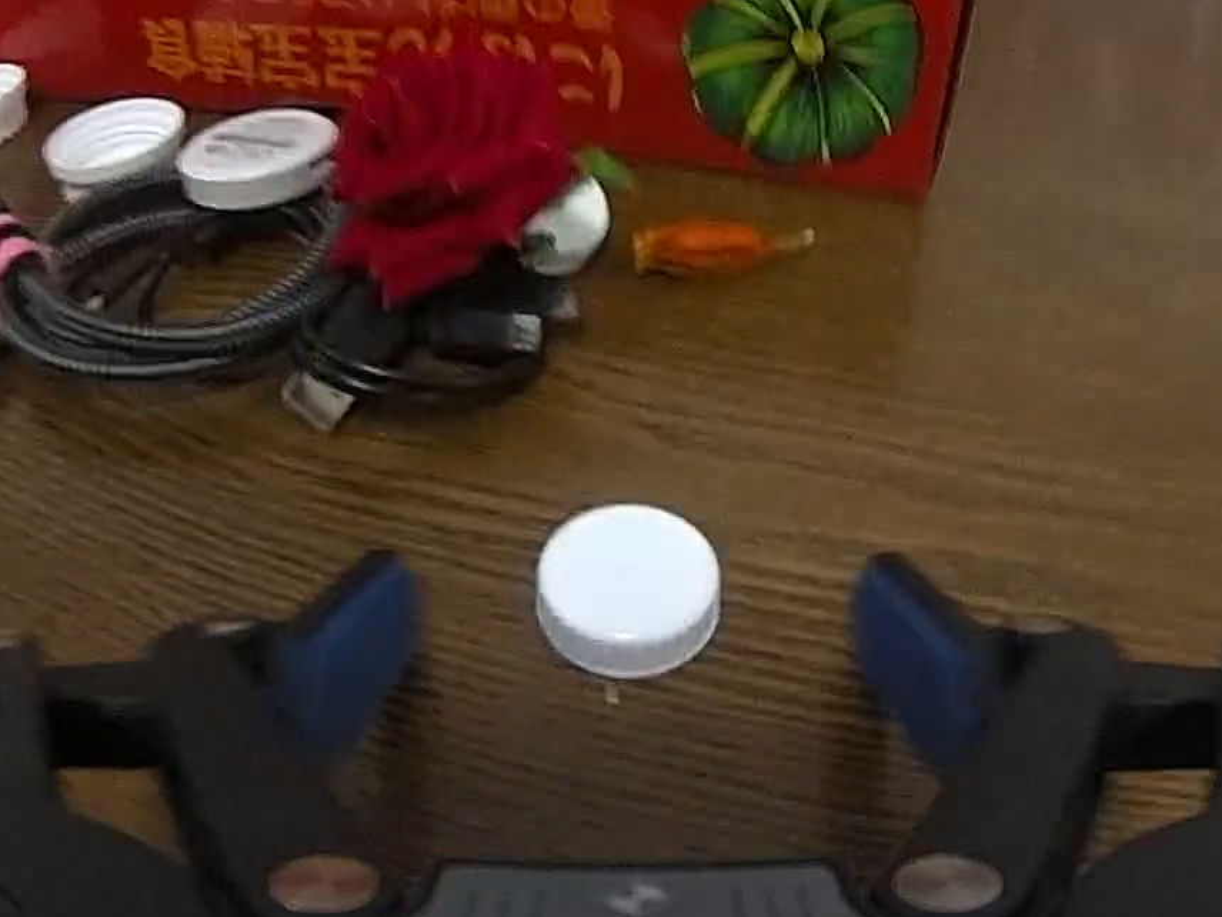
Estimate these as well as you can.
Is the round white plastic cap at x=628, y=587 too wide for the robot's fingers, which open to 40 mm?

No

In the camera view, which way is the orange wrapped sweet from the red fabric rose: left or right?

Right

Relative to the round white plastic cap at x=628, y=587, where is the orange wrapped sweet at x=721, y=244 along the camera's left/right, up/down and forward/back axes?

20 mm right, then 59 mm up, then 78 mm forward

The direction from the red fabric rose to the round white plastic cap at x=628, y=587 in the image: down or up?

Down

